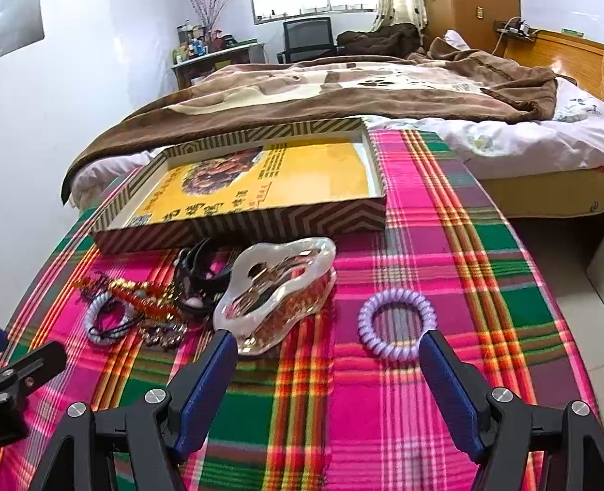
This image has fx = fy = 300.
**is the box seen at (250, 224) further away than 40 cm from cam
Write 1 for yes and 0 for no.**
0

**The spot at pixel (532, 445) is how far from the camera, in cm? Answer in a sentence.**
The spot at pixel (532, 445) sits 4.9 cm from the camera.

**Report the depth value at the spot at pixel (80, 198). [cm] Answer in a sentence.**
The distance from the camera to the spot at pixel (80, 198) is 72.6 cm.

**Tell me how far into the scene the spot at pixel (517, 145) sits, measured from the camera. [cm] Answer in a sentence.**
In this image, the depth of the spot at pixel (517, 145) is roughly 54.0 cm.

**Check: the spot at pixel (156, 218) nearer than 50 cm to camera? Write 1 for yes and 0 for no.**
1

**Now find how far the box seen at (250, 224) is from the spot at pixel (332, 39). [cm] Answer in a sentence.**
The vector from the spot at pixel (332, 39) to the box seen at (250, 224) has a length of 265.8 cm.

